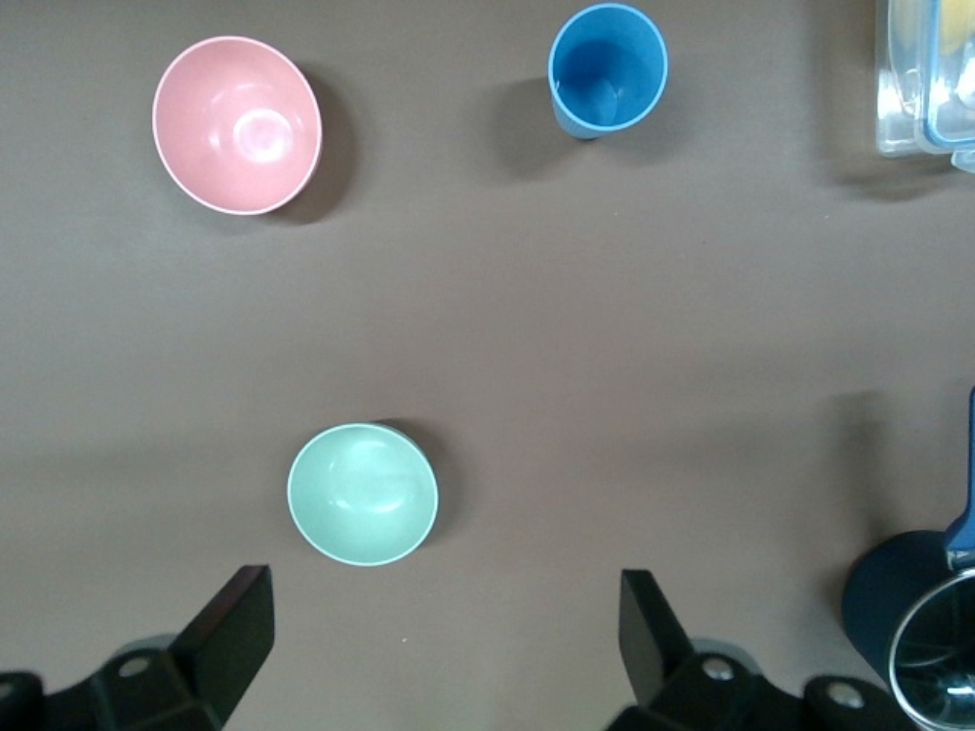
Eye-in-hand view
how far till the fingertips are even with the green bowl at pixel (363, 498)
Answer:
41 centimetres along the approach axis.
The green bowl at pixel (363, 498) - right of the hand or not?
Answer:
No.
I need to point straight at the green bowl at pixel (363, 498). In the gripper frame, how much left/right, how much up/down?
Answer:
It's 11 centimetres to the left and 12 centimetres down in the gripper's frame.
